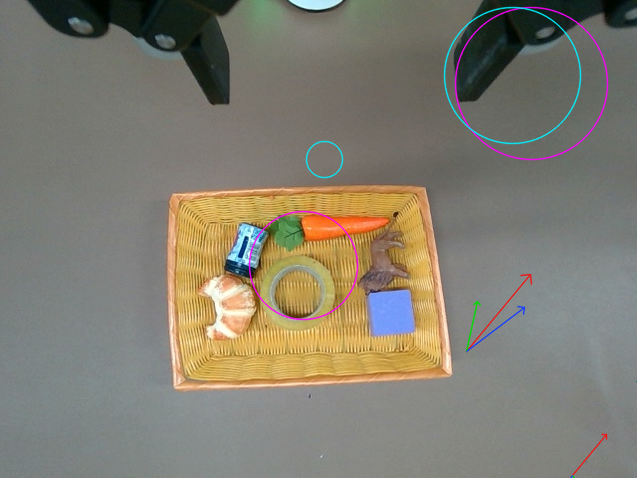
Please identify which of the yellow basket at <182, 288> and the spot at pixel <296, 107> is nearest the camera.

The yellow basket at <182, 288>.

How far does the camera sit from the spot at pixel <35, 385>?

0.585 m.

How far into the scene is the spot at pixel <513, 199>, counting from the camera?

0.656 m.

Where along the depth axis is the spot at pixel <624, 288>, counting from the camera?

0.634 m.

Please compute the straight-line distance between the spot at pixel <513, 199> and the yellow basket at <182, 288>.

0.561 m.

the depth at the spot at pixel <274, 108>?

0.675 m.

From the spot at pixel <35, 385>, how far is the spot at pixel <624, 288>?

0.955 m.

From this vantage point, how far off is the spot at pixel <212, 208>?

0.606 m.

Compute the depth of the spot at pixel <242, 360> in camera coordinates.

0.578 m.

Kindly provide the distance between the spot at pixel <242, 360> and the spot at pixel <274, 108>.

0.426 m.

